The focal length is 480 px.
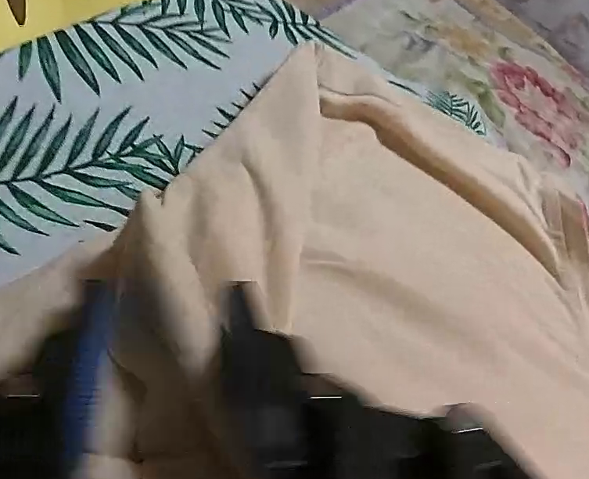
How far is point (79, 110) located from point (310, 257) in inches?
4.51

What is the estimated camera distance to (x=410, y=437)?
0.079 metres

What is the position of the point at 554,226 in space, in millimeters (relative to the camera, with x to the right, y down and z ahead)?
(143, -2, 237)

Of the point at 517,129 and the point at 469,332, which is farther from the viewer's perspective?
the point at 517,129

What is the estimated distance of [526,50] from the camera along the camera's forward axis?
3.515ft

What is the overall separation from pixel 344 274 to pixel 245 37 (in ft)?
0.482

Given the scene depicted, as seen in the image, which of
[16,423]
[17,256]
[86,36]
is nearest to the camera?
[16,423]

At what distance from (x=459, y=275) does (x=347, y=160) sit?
70 mm

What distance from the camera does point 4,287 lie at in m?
0.134

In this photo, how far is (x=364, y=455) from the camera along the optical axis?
0.237ft

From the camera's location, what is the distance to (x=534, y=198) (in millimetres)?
240

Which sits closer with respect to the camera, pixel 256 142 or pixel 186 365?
pixel 186 365

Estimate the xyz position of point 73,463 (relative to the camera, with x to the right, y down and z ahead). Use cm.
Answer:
(-3.1, 3.5, 6.3)

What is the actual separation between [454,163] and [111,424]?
186mm

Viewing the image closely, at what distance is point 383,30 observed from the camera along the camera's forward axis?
0.854m

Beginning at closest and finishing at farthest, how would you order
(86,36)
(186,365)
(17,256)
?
(186,365) → (17,256) → (86,36)

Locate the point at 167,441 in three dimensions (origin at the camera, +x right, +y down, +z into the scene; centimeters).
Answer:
(-2.9, 5.1, 11.2)

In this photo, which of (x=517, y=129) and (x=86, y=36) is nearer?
(x=86, y=36)

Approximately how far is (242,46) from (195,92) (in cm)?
5.0

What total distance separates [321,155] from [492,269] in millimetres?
94

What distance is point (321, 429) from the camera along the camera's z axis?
0.079m

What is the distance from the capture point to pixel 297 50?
243mm

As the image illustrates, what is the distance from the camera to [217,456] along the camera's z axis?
0.356 ft
